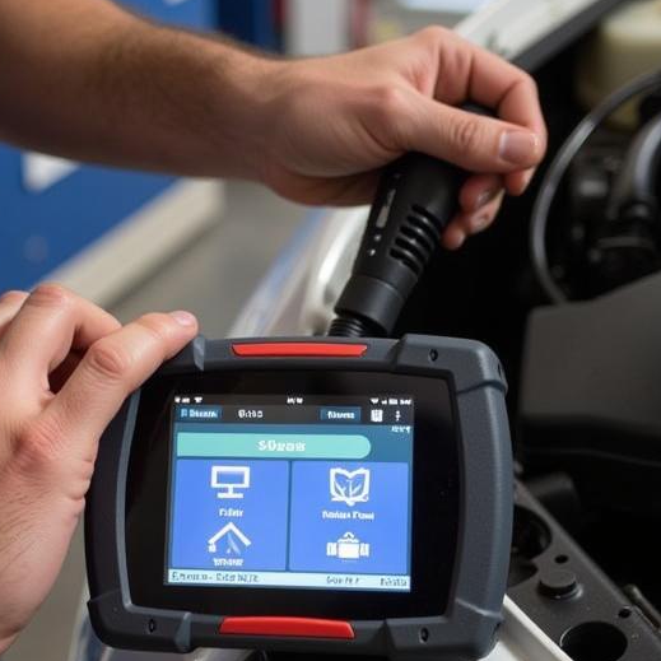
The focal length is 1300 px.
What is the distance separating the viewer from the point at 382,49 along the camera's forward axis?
0.84 m

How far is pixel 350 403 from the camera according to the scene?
63 cm

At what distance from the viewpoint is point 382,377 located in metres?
0.63

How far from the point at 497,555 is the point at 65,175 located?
2233mm

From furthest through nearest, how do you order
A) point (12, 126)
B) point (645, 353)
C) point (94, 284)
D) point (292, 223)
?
point (292, 223) → point (94, 284) → point (12, 126) → point (645, 353)

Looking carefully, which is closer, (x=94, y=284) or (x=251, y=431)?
(x=251, y=431)

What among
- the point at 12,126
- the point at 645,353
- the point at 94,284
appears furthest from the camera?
the point at 94,284

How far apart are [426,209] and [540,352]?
0.12m

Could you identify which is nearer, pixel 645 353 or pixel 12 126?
pixel 645 353

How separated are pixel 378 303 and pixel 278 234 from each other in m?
2.60

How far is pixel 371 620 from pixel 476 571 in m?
0.05

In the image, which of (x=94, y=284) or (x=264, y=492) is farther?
(x=94, y=284)

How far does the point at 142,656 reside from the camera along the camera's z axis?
0.80 metres

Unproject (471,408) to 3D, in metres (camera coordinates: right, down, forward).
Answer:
(0.07, 0.04, 0.61)

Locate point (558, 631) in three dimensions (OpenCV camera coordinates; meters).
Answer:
(0.11, 0.15, 0.64)

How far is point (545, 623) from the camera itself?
645 mm

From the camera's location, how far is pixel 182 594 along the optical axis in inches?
24.3

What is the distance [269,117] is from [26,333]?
313 mm

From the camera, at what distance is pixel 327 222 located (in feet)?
3.39

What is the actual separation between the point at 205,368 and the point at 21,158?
199cm

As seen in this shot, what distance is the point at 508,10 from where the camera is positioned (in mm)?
1210

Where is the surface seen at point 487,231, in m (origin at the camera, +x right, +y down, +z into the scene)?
(0.14, -0.09, 1.15)

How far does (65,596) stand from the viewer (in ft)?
6.70
